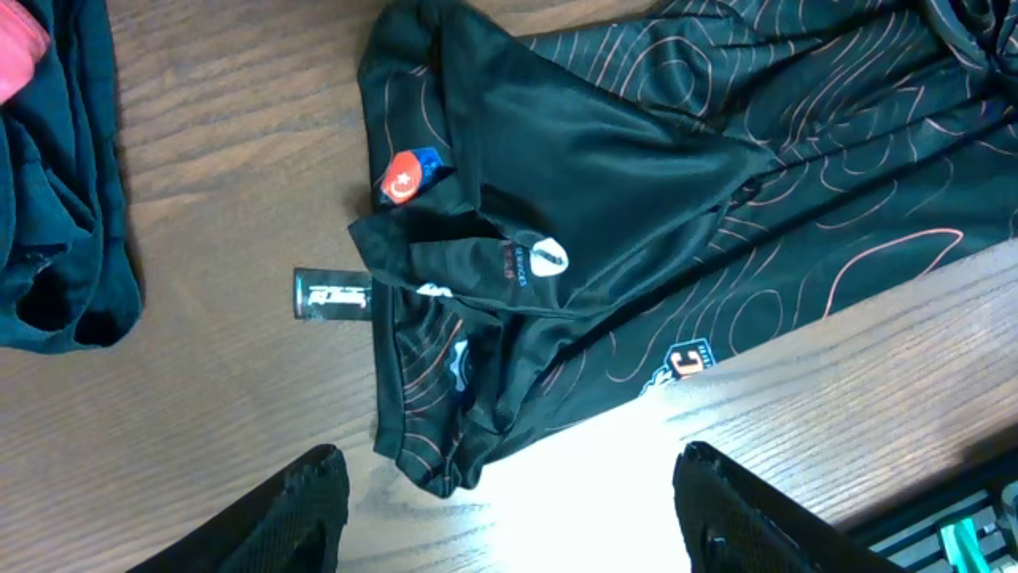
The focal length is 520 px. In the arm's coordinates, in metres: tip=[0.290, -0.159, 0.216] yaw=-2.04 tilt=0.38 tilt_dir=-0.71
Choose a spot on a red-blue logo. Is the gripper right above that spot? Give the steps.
Red-blue logo: at (411, 177)
Where the gripper would land: (477, 313)
Gap right in the picture ≈ -0.038 m
Gap up in the picture ≈ 0.076 m
Picture right, in the arm's axes = (cos(yaw), sin(yaw)) = (cos(-2.04), sin(-2.04)) = (-0.452, -0.892)
Picture up, in the arm's axes = (-sin(yaw), cos(yaw)) = (0.892, -0.452)
Move = gap right × picture right + gap up × picture up = -0.038 × (-0.452, -0.892) + 0.076 × (0.892, -0.452) = (0.085, 0.000) m
Goal = tip + move = (0.290, -0.159) + (0.085, 0.000) = (0.375, -0.159) m
Distance to move = √(0.085² + 0.000²) = 0.085 m
Lined up (within 0.02 m)? 0.085 ≥ 0.02, so no
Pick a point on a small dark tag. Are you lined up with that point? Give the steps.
Small dark tag: at (331, 295)
Where the gripper would land: (477, 313)
Gap right in the picture ≈ -0.088 m
Gap up in the picture ≈ 0.008 m
Picture right, in the arm's axes = (cos(yaw), sin(yaw)) = (cos(-2.04), sin(-2.04)) = (-0.452, -0.892)
Picture up, in the arm's axes = (-sin(yaw), cos(yaw)) = (0.892, -0.452)
Move = gap right × picture right + gap up × picture up = -0.088 × (-0.452, -0.892) + 0.008 × (0.892, -0.452) = (0.047, 0.075) m
Goal = tip + move = (0.290, -0.159) + (0.047, 0.075) = (0.337, -0.084) m
Distance to move = √(0.047² + 0.075²) = 0.089 m
Lined up (within 0.02 m)? 0.089 ≥ 0.02, so no
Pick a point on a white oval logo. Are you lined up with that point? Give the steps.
White oval logo: at (544, 257)
Where the gripper would land: (477, 313)
Gap right in the picture ≈ 0.033 m
Gap up in the picture ≈ 0.034 m
Picture right, in the arm's axes = (cos(yaw), sin(yaw)) = (cos(-2.04), sin(-2.04)) = (-0.452, -0.892)
Picture up, in the arm's axes = (-sin(yaw), cos(yaw)) = (0.892, -0.452)
Move = gap right × picture right + gap up × picture up = 0.033 × (-0.452, -0.892) + 0.034 × (0.892, -0.452) = (0.015, -0.045) m
Goal = tip + move = (0.290, -0.159) + (0.015, -0.045) = (0.305, -0.204) m
Distance to move = √(0.015² + (-0.045)²) = 0.047 m
Lined up (within 0.02 m)? 0.047 ≥ 0.02, so no
